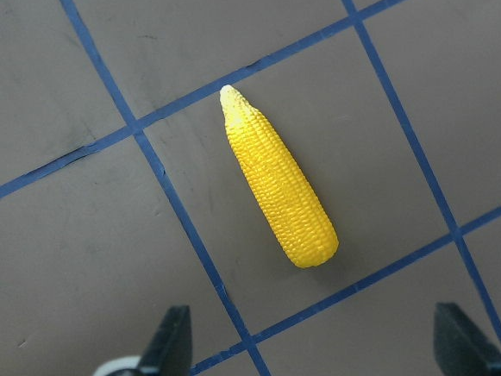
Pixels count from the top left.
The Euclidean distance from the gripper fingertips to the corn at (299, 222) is 19.2 cm.
